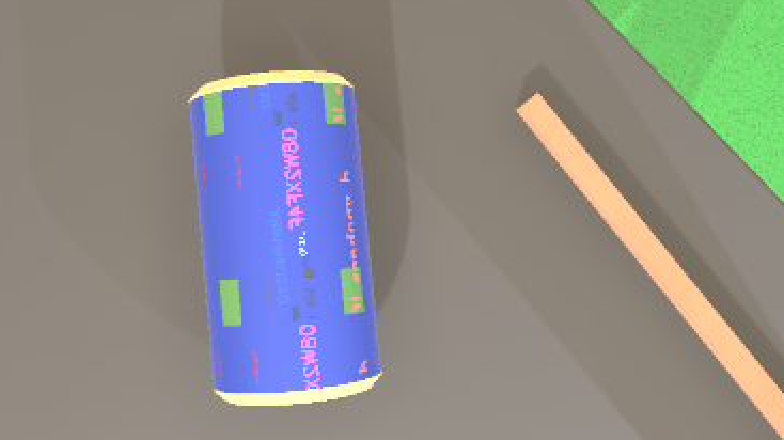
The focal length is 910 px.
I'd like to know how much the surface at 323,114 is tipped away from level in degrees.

39

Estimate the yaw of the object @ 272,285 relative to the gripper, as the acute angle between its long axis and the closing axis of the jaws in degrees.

85

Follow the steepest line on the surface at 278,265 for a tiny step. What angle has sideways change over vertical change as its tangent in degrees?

88

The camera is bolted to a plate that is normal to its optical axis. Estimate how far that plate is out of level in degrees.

3

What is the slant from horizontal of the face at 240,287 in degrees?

30

